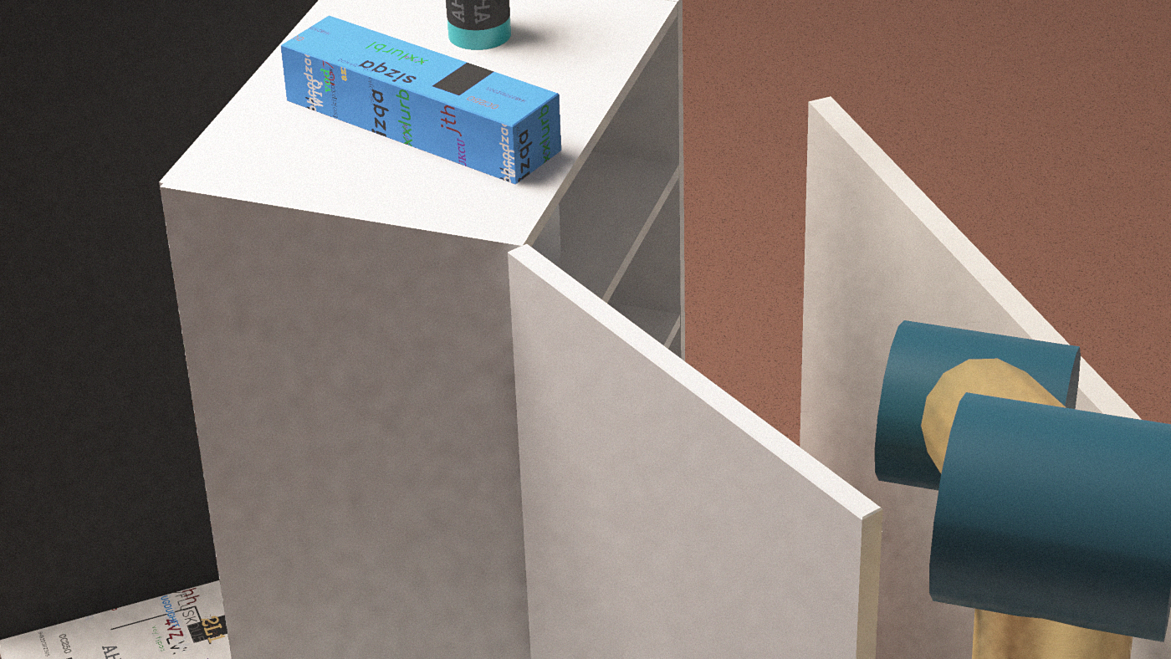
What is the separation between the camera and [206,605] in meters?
2.020

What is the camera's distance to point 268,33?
179.0 centimetres

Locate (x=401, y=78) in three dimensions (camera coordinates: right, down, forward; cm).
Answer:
(-11.4, -15.6, 155.1)

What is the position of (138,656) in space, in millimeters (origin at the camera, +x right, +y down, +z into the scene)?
(-352, 258, 1973)

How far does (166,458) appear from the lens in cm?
195.9

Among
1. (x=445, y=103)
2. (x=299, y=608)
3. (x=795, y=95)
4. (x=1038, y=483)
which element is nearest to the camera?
(x=1038, y=483)

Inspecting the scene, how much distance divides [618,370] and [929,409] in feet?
0.620

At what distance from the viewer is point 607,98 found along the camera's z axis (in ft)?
5.272

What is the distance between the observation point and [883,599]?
2.137 m

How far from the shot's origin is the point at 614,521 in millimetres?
1483

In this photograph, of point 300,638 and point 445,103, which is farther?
point 300,638

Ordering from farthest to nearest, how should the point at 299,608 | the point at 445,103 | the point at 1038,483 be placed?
the point at 299,608, the point at 445,103, the point at 1038,483

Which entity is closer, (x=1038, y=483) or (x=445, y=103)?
(x=1038, y=483)

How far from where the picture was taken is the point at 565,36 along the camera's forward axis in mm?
1675

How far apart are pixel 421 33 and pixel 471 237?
0.838 feet

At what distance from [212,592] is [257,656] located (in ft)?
0.953

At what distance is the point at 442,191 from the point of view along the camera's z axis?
4.991ft

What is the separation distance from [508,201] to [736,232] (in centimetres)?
205.0

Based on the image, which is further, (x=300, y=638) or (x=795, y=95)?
(x=795, y=95)

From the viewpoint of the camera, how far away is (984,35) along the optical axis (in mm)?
3985

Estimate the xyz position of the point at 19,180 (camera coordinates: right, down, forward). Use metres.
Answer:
(-0.402, -0.106, 1.779)

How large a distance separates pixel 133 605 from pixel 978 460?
3.456 ft

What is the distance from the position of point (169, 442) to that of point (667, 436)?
67.2 cm
